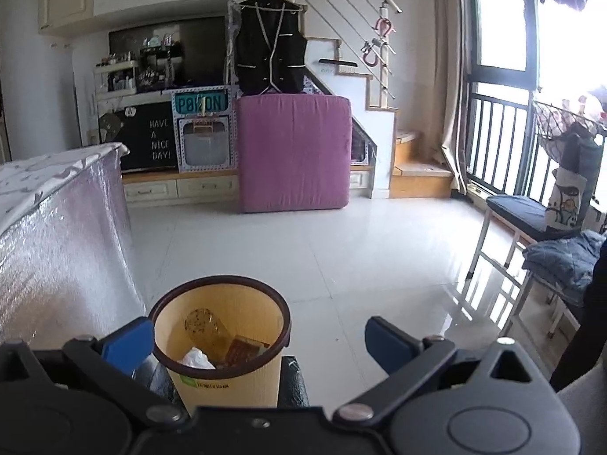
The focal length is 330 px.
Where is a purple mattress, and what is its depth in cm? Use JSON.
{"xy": [293, 138], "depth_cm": 196.5}
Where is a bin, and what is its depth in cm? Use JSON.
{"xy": [249, 307], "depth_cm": 64.3}
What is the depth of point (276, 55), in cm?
184.3
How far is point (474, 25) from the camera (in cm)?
186.9
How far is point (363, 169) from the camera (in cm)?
230.2
